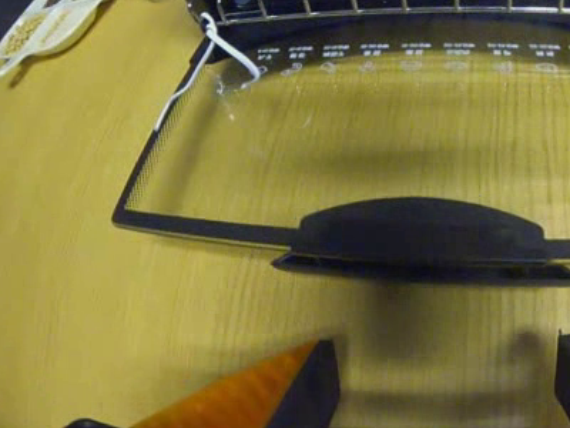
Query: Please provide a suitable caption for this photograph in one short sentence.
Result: A glass oven door with a black handle is lowered above a tabletop, with a wire rack behind it.
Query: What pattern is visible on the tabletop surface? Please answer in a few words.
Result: Wood grain
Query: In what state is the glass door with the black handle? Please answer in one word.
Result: Open
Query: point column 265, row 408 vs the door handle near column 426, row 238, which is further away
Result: The door handle near column 426, row 238.
